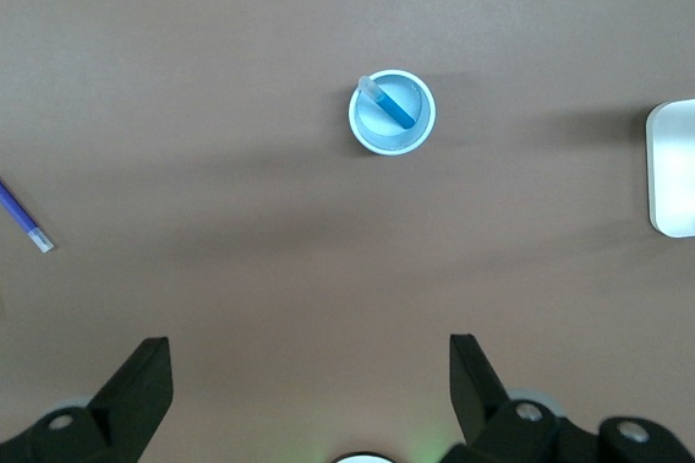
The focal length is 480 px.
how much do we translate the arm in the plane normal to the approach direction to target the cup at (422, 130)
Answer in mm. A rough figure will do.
101 right, then 63 up

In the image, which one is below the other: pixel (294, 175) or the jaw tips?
the jaw tips

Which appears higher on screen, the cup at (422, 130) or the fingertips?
the cup at (422, 130)

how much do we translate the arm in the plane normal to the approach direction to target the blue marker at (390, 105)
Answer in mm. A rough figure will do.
73 right, then 90 up

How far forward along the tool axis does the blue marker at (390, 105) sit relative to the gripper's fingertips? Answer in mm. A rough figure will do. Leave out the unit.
409

